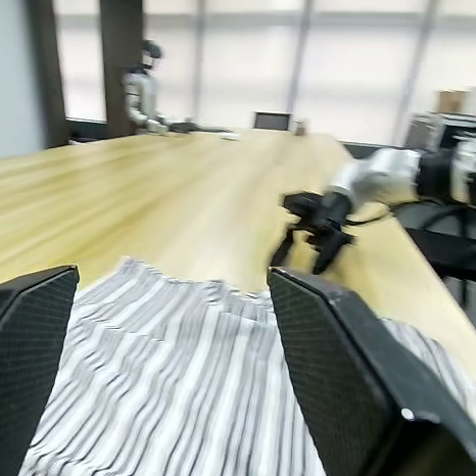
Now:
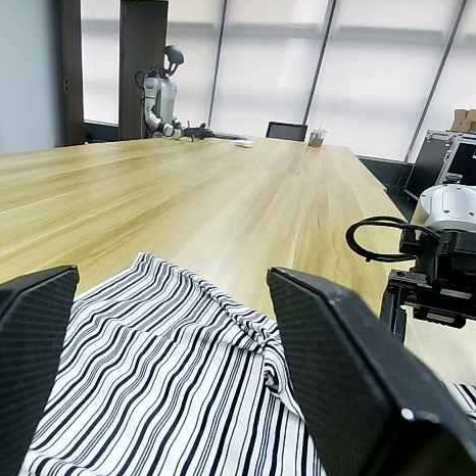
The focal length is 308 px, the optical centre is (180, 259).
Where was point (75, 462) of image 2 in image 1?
[69, 456]
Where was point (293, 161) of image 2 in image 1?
[279, 152]
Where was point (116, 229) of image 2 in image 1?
[104, 232]
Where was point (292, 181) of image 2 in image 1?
[277, 172]
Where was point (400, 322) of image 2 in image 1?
hidden
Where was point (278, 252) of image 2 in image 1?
[264, 247]
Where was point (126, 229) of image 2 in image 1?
[113, 231]
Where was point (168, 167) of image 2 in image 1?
[153, 164]
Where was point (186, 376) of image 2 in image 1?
[173, 371]
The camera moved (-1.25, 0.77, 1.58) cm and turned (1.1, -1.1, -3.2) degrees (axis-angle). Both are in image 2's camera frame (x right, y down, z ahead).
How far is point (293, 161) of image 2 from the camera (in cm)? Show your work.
Match in image 1: (279, 152)
Lens distortion: small
With the camera's turn undone = (279, 152) rotated by (-1.1, 1.1, 3.2) degrees = (291, 164)
Shift in y = 164 − 161 = 3 px, too small to triangulate
Depth by eye ≈ 163.9 cm
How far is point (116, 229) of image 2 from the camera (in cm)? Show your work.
Match in image 1: (104, 232)
Lens distortion: small
With the camera's turn undone = (104, 232) rotated by (-1.1, 1.1, 3.2) degrees = (112, 234)
Shift in y = 234 − 229 = 5 px, too small to triangulate
Depth by eye ≈ 55.0 cm
